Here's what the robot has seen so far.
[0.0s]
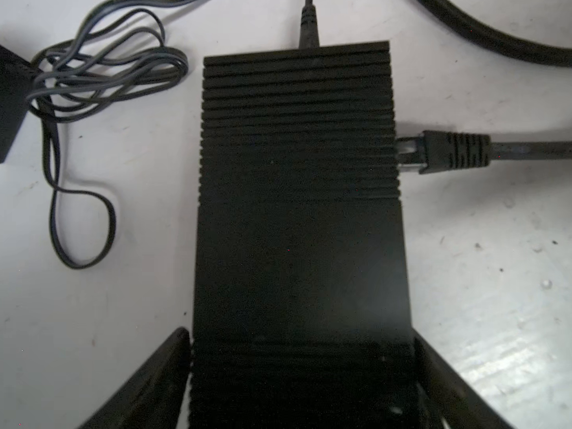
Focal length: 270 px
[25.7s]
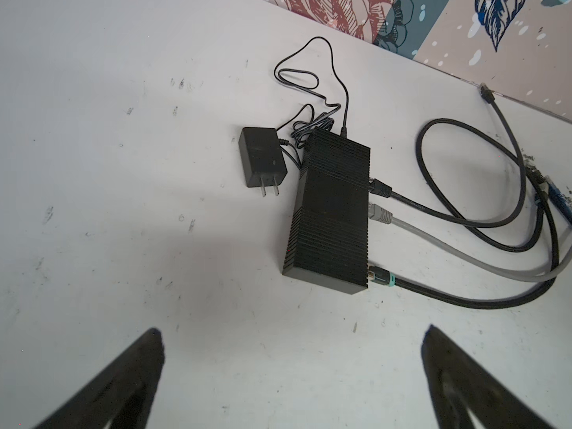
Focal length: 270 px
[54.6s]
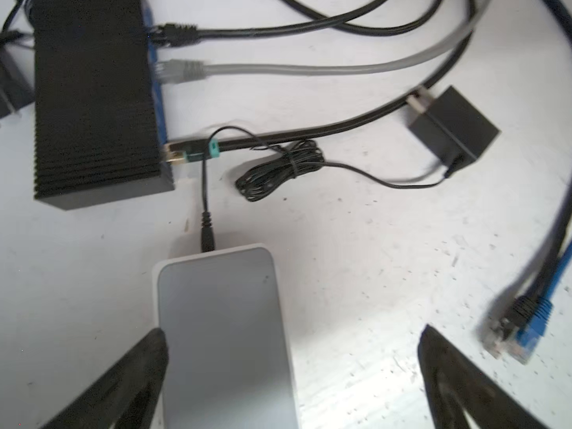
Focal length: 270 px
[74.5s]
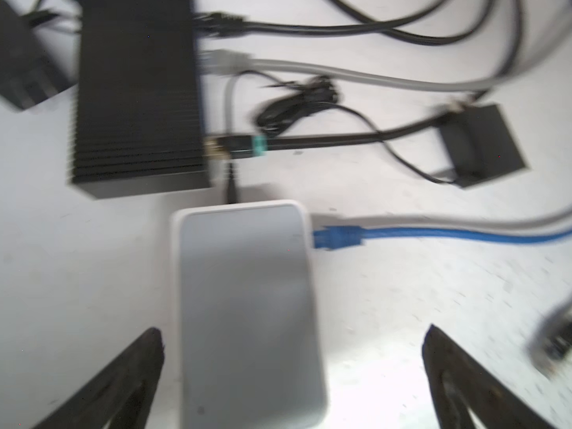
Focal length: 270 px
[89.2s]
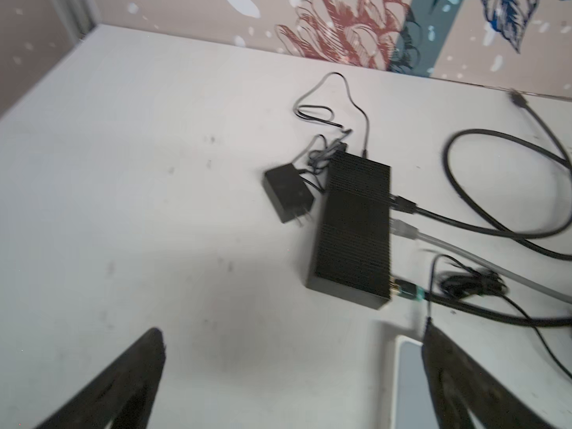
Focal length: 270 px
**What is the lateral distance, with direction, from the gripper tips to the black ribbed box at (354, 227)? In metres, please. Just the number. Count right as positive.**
0.060

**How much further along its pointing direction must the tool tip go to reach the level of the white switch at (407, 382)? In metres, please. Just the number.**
0.057

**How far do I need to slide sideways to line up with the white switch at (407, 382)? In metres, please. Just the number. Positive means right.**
0.091

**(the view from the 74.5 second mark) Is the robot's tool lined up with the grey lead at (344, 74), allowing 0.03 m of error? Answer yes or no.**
no

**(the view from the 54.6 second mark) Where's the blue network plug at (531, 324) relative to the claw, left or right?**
right

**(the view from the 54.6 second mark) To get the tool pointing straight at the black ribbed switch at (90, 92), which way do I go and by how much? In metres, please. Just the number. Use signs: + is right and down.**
(-0.122, -0.064)

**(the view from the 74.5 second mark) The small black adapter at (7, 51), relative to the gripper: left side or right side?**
left

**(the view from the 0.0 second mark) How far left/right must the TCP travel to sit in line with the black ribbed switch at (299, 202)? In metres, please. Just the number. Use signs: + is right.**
0.003

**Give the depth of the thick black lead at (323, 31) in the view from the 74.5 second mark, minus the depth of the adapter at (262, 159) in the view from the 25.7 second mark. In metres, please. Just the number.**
-0.035

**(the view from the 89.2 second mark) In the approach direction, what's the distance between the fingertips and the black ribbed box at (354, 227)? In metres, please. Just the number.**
0.140

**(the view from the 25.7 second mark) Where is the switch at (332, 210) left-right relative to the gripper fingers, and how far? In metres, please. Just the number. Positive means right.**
0.039

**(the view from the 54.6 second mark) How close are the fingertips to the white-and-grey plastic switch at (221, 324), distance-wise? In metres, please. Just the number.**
0.065

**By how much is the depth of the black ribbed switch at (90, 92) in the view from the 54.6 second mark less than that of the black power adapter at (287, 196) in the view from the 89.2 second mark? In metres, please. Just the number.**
0.092

